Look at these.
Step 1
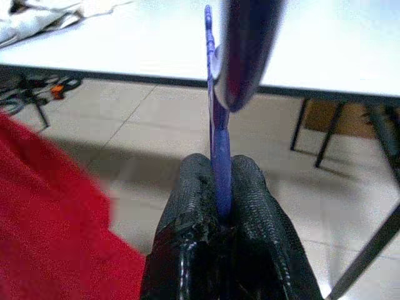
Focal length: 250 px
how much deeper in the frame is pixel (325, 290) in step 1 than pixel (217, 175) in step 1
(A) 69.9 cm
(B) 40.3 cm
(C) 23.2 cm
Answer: A
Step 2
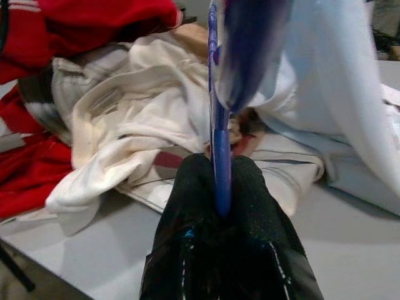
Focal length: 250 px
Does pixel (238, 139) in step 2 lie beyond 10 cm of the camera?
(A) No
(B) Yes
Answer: B
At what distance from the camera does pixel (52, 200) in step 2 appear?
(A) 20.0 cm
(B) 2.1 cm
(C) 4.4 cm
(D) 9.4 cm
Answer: A
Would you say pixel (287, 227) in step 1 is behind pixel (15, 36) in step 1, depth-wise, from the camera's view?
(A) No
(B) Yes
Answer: A
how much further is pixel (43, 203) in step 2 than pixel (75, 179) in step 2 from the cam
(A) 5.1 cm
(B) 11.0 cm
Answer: A
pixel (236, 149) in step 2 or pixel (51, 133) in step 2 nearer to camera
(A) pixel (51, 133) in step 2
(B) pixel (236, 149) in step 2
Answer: B
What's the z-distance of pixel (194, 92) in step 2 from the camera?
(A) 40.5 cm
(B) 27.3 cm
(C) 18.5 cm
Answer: B
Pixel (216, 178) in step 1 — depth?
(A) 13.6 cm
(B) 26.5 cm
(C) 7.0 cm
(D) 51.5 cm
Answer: C
